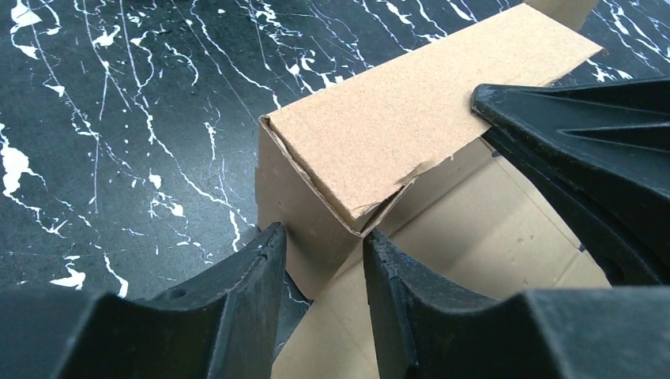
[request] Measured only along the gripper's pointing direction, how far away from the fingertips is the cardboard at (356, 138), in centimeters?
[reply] about 0.9 centimeters
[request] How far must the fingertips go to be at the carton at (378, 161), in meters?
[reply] about 0.047 meters
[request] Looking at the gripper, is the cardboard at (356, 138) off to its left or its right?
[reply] right
